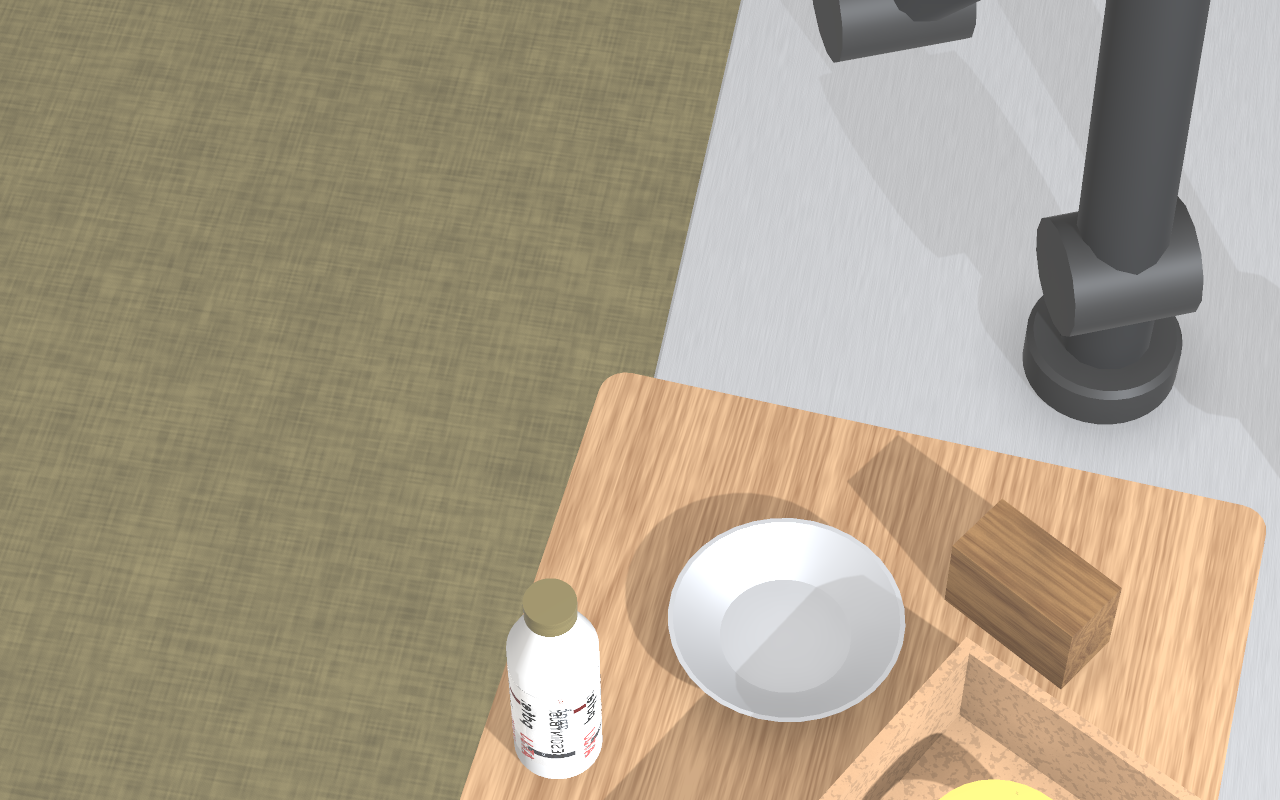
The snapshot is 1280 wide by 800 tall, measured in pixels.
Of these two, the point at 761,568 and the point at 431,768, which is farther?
the point at 431,768

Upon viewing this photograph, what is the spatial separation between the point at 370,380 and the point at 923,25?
127.4cm

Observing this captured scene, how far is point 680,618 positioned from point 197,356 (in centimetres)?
125.5

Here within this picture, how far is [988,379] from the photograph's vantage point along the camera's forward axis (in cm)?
194.1

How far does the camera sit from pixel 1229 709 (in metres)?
1.801

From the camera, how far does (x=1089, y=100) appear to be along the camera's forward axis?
2.074 m

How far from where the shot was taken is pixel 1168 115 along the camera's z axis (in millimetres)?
1721

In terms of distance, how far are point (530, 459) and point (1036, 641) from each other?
1159 mm

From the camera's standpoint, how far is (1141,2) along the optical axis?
1.656 meters

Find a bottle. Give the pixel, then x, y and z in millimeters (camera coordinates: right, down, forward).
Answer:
(554,683), at (-48, 158, 1687)

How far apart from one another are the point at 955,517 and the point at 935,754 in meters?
0.169

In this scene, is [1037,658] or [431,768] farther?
[431,768]

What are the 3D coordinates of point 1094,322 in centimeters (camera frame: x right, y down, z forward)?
(27.5, -4.7, 183.7)

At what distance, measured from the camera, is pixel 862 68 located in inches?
82.37

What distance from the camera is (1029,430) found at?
1.918 metres

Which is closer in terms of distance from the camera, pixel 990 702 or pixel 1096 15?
pixel 990 702

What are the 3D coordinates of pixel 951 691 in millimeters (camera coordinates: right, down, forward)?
(180, 169, 1754)

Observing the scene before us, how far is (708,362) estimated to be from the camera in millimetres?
1950
